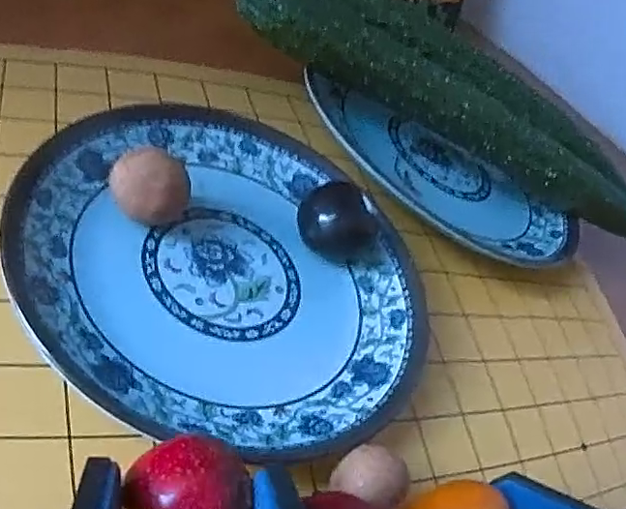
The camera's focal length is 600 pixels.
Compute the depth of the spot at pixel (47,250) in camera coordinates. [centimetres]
16.9 centimetres
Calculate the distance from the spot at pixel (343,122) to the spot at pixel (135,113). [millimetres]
115 millimetres
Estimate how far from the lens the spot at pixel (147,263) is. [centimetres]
18.7 centimetres
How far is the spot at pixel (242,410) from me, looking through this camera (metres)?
0.167 metres
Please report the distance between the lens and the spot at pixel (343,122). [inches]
11.7 inches
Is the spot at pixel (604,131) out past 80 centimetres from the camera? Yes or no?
no
